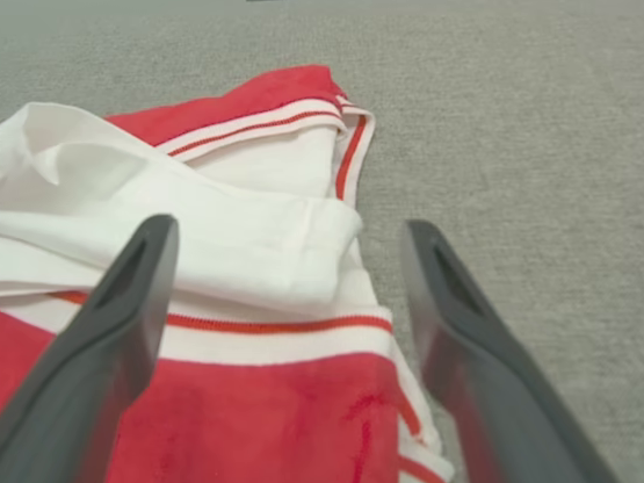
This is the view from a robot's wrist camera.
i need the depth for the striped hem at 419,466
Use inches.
approximately 5.1 in
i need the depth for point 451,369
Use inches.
approximately 3.3 in
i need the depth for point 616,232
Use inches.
approximately 7.2 in
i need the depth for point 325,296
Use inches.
approximately 5.8 in
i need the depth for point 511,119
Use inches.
approximately 9.0 in
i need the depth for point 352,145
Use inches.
approximately 8.4 in
